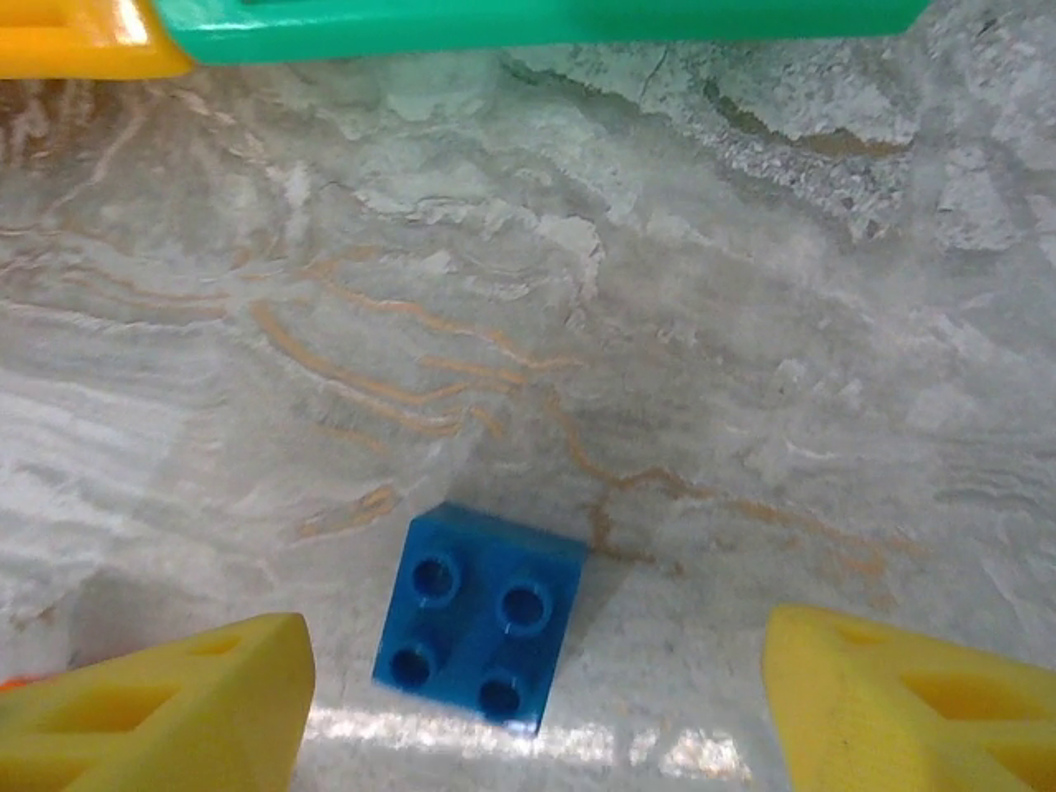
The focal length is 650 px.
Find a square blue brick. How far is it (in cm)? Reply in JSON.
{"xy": [479, 616], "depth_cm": 11.3}
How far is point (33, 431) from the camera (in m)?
0.15
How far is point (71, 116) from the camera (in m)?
0.15
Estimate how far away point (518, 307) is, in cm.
13.2
